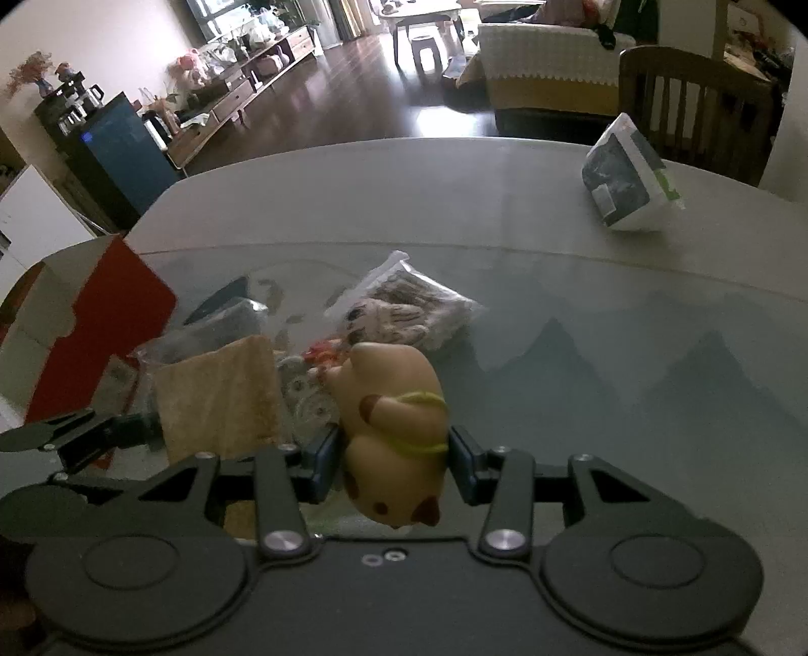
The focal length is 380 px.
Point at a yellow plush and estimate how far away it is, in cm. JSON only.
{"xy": [385, 390], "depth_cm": 12.5}
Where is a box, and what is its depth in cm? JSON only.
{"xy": [80, 311], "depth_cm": 24.5}
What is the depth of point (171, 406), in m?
0.18
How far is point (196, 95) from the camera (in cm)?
211.8
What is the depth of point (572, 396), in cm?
22.0
